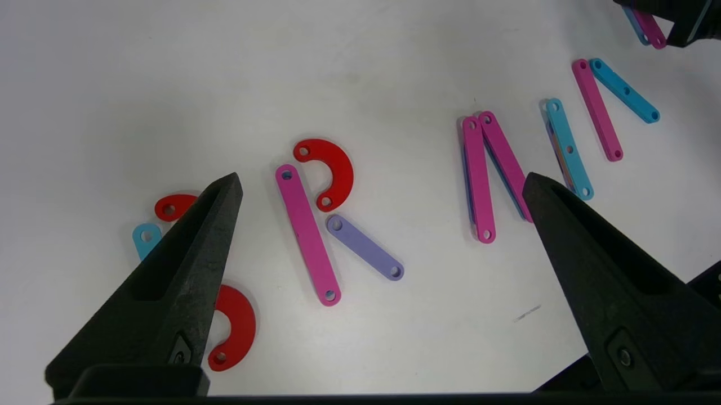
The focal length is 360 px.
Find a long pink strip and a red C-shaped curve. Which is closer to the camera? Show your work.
Long pink strip: at (471, 125), depth ~ 37.3 cm
Red C-shaped curve: at (314, 149), depth ~ 33.4 cm
Compare the depths: 33.4 < 37.3
Closer: red C-shaped curve
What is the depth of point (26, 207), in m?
0.279
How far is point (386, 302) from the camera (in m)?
0.343
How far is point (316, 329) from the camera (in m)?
0.325
